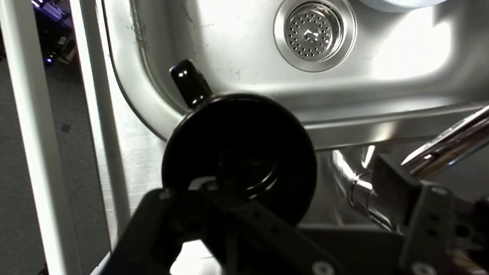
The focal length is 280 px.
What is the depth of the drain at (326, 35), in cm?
41.8
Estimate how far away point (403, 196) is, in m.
0.129
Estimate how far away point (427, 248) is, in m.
0.077
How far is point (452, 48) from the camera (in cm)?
40.4
